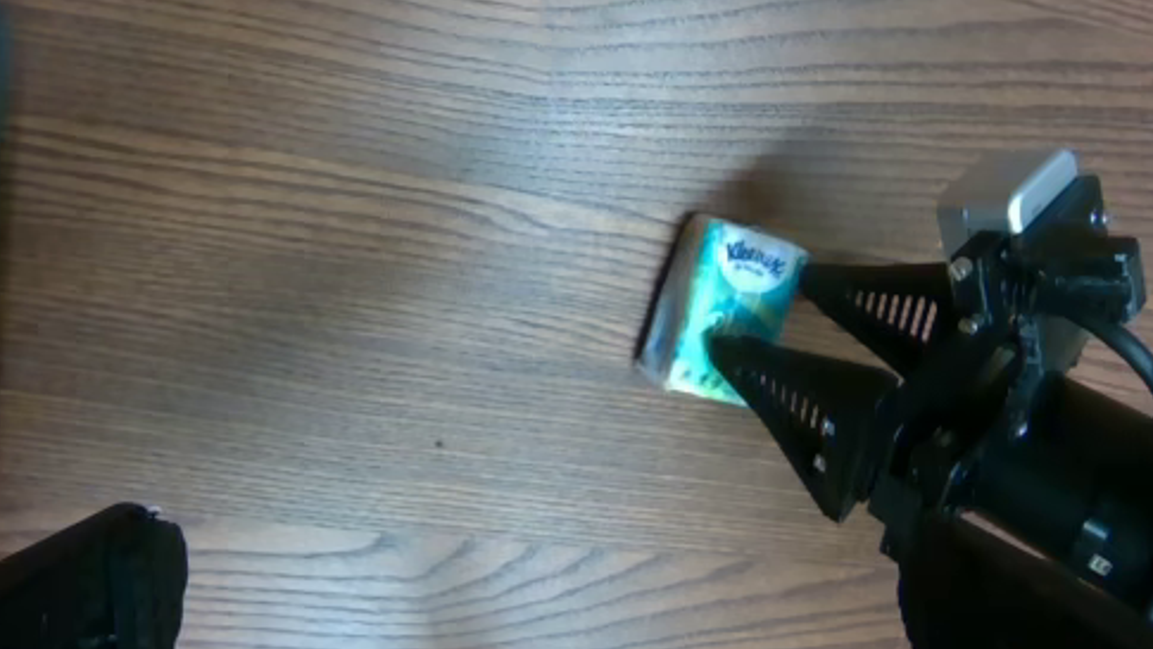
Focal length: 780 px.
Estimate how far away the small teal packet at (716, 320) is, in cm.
32.7
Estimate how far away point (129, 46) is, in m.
0.296
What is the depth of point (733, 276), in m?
0.323
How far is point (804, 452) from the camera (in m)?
0.289
